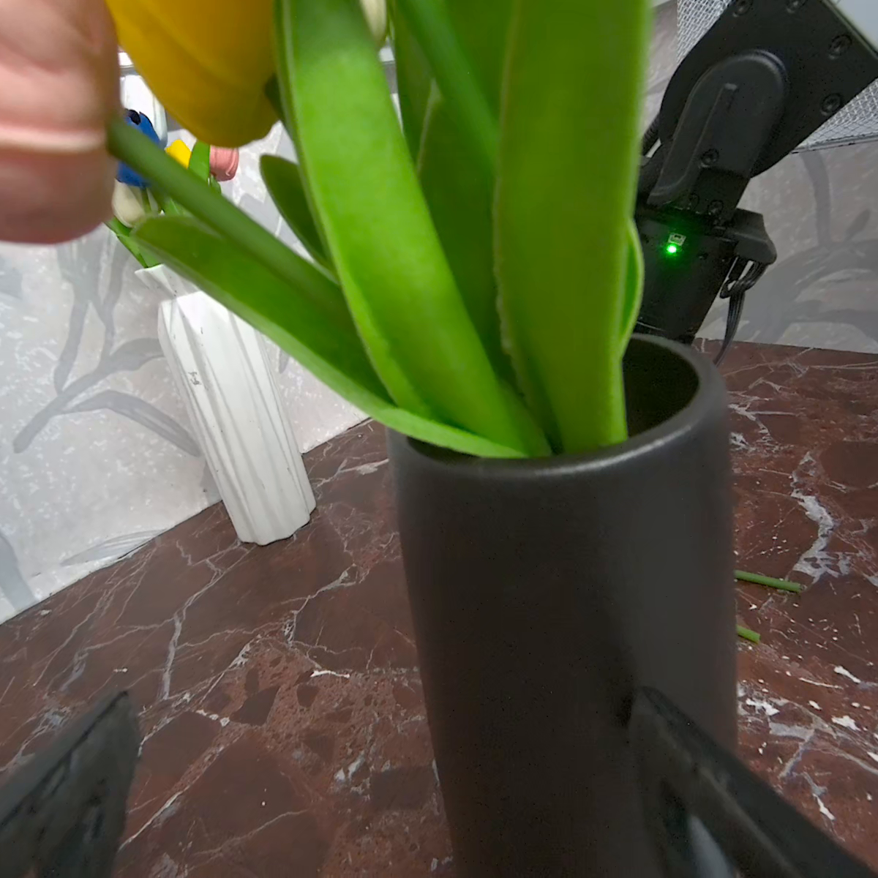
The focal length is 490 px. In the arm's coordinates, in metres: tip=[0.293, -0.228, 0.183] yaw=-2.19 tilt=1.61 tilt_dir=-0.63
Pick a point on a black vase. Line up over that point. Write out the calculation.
Black vase: pixel (569, 559)
Spot straight below the gripper: below the image
Gap right in the image ~ 0.040 m
Gap up in the image ~ 0.003 m
Image right, in the arm's axes = (cos(yaw), sin(yaw)) = (cos(-2.19), sin(-2.19)) = (-0.580, -0.814)
Image up, in the arm's axes = (-sin(yaw), cos(yaw)) = (0.814, -0.580)
Move = gap right * image right + gap up * image up = 0.040 * (-0.580, -0.814) + 0.003 * (0.814, -0.580) = (-0.021, -0.034) m
New position = tip + move = (0.293, -0.228) + (-0.021, -0.034) = (0.272, -0.262) m
Length of the move = sqrt((-0.021)**2 + (-0.034)**2) = 0.040 m
Lined up already (within 0.02 m)? 0.040 >= 0.02, so no
